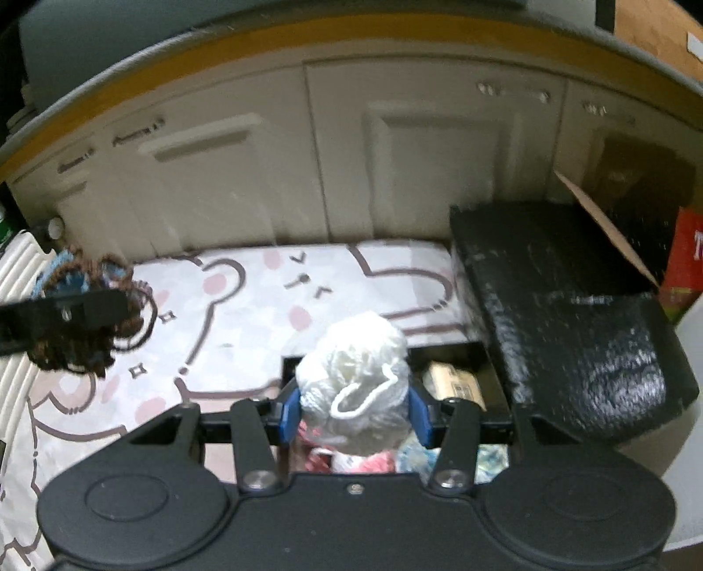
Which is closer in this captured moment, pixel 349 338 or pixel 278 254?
pixel 349 338

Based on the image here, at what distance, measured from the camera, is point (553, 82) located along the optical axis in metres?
0.298

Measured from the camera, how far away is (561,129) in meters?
0.348

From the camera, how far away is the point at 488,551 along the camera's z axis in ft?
0.126

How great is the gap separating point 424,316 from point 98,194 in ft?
1.955

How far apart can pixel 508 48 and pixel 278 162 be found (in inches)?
13.51

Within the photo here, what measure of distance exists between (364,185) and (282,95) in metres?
0.174

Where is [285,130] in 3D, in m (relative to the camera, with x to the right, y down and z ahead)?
(-0.098, -0.236, 0.382)

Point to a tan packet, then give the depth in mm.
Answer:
(457, 384), 305 mm

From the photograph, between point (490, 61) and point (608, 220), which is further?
point (608, 220)

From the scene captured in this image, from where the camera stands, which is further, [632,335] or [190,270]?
[190,270]

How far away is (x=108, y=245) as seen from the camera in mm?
517

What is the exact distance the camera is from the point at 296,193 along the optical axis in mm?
458

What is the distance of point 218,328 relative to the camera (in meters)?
0.412

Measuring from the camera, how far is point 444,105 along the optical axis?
0.349 meters

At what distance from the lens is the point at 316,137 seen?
39.1 cm

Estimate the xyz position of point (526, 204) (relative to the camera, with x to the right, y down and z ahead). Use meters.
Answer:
(0.249, -0.154, 0.426)

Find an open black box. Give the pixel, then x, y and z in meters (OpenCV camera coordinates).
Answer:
(462,356), at (0.104, 0.049, 0.318)

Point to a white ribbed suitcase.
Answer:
(18, 272)

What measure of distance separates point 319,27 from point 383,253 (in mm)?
334
